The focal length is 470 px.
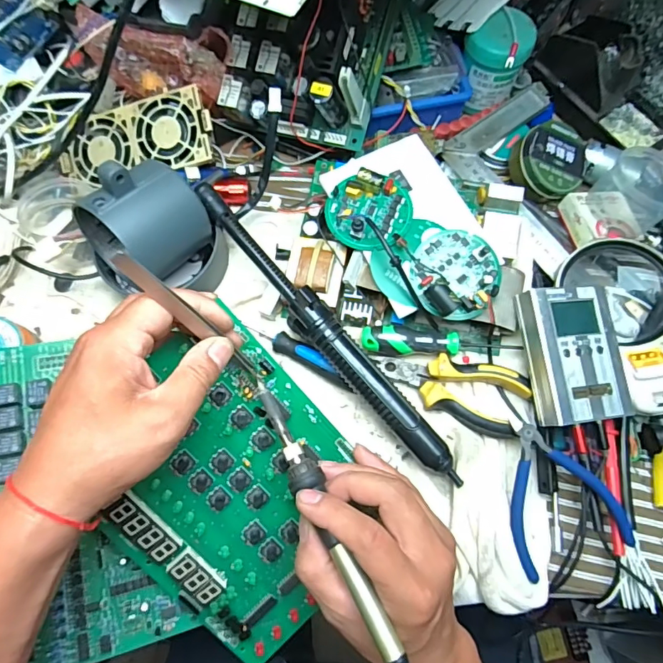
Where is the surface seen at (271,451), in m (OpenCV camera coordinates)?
(-0.043, 0.085, 0.333)

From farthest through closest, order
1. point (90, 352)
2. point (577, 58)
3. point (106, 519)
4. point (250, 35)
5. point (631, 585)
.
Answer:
point (577, 58), point (250, 35), point (631, 585), point (106, 519), point (90, 352)

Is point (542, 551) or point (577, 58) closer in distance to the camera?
point (542, 551)

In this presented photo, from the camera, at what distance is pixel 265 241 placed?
1.441ft

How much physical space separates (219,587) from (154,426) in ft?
0.508

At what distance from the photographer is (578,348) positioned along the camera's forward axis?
1.165 ft

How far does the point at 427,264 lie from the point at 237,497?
0.227m

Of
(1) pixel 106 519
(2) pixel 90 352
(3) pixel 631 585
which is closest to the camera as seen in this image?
(2) pixel 90 352

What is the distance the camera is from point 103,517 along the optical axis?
0.308 m

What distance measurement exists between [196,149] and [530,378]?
0.339 metres

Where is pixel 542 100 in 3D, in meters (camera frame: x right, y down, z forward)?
(0.206, -0.225, 0.462)

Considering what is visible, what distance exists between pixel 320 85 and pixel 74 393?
29.5 centimetres

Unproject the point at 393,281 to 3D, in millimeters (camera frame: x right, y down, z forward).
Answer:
(50, -41, 382)

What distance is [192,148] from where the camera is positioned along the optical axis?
0.413m

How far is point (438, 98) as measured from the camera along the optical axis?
1.453 feet

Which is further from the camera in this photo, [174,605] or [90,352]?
[174,605]

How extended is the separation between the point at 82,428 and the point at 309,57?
13.24 inches

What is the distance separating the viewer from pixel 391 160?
0.410m

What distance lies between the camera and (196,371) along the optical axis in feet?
0.876

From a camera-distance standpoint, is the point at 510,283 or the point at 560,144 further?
the point at 560,144

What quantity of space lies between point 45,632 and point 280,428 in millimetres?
203

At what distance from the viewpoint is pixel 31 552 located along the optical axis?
225 mm

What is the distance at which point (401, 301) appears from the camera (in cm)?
38.0
